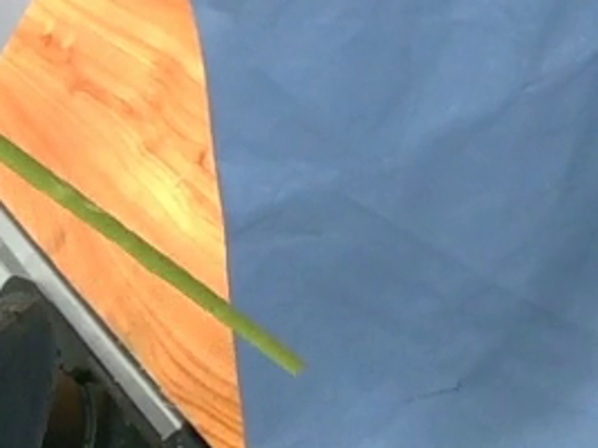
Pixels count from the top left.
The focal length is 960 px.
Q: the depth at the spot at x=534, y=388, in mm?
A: 292 millimetres
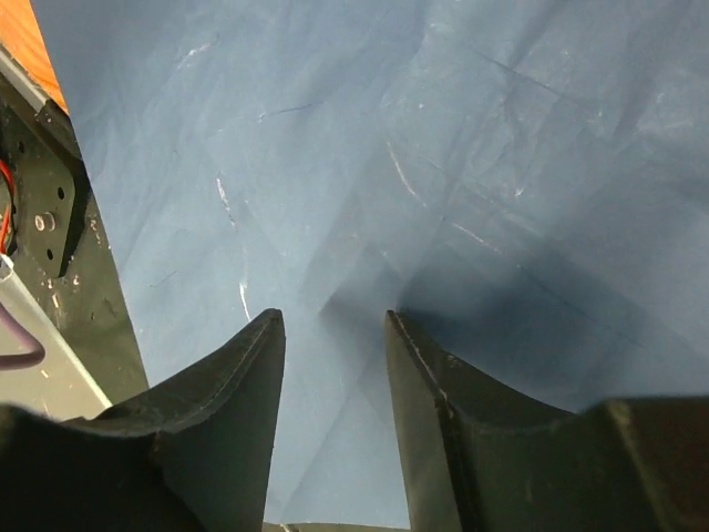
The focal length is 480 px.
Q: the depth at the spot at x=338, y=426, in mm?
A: 156 millimetres
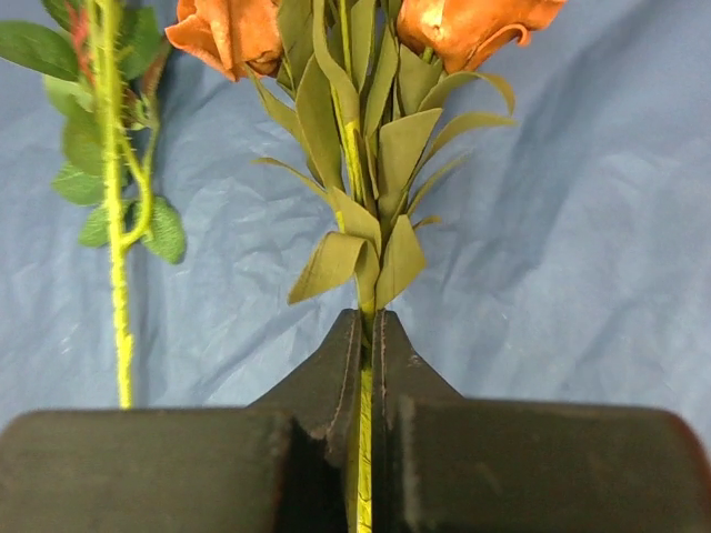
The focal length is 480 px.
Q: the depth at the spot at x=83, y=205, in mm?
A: 224 millimetres
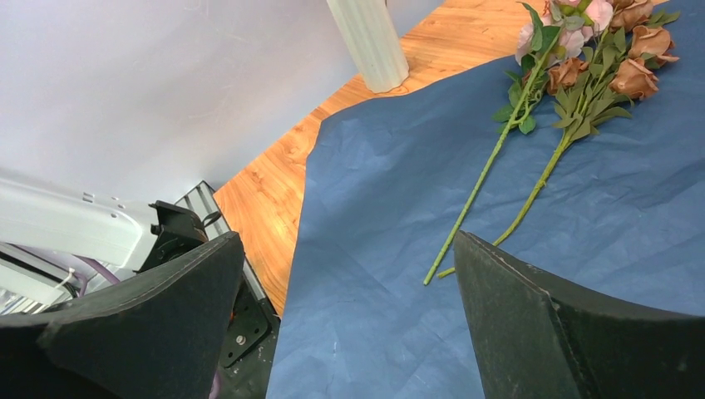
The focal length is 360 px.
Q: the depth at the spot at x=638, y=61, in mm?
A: 388 millimetres
